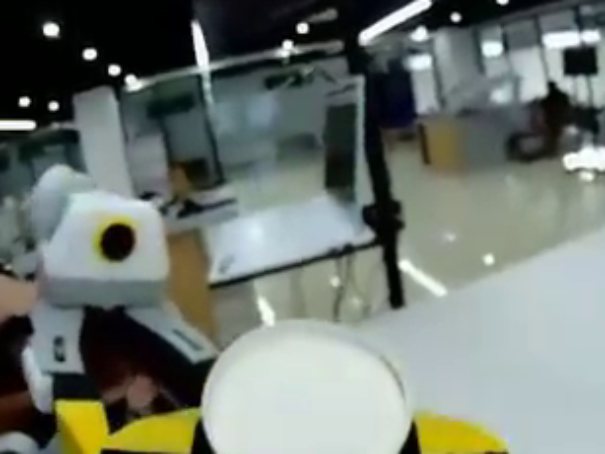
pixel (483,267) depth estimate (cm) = 266.2
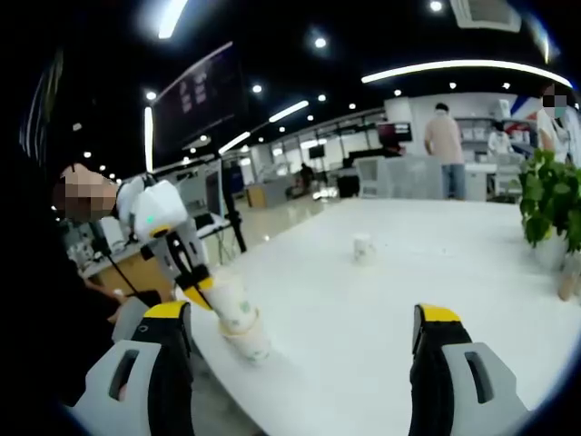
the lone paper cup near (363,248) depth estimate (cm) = 48.7
